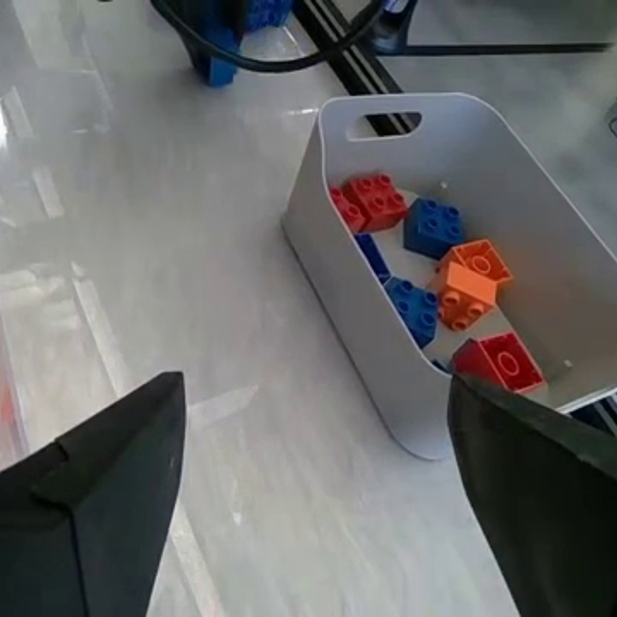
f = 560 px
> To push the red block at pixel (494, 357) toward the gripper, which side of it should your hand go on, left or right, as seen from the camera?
Right.
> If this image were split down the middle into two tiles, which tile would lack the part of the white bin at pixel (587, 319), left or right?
Left.
